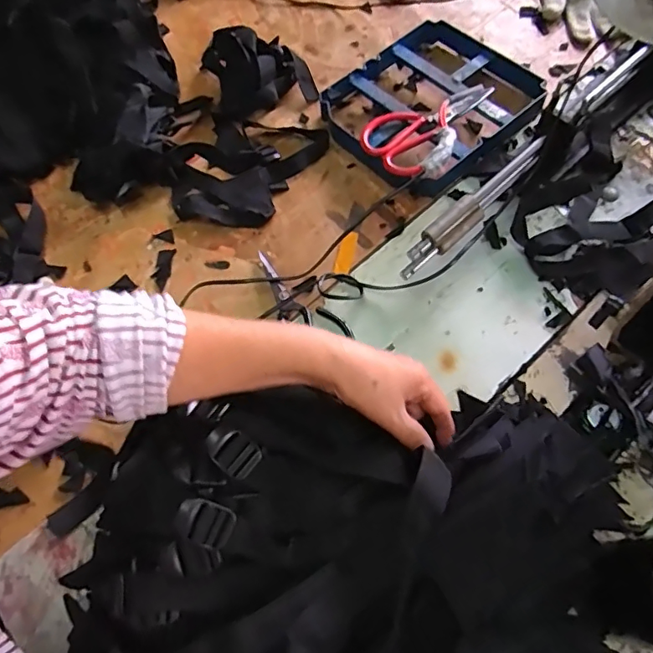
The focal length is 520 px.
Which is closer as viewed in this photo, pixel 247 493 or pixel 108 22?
pixel 247 493

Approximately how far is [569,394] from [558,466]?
0.545ft

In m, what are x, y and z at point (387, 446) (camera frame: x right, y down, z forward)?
(0.050, 0.099, 0.428)

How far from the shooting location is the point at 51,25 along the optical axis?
0.73m

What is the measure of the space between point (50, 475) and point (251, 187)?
1.398ft

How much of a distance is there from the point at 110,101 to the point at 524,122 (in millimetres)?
578

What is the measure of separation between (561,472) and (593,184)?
404 millimetres

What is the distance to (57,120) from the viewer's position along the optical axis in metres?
0.74

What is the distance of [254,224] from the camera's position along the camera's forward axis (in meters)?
0.68

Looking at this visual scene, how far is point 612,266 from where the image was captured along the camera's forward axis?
0.60 m

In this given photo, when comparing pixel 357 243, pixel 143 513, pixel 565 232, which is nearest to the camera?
pixel 143 513

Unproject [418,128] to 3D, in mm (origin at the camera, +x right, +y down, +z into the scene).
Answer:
(120, -260, 683)

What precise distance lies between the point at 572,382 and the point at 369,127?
0.40 m

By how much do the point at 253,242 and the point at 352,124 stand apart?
0.793 feet

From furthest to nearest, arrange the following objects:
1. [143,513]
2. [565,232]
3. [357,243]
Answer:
[357,243] → [565,232] → [143,513]

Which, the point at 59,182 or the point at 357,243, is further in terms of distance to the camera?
the point at 59,182

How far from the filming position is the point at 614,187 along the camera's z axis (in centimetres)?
66.8

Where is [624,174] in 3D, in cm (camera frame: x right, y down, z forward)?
(38.4, -19.6, 67.0)

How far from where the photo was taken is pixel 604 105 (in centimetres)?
70.3

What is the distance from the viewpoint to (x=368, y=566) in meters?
0.37

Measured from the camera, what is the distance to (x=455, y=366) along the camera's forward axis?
57.2 cm

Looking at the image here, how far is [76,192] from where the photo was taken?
2.392 ft

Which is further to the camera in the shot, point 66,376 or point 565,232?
point 565,232
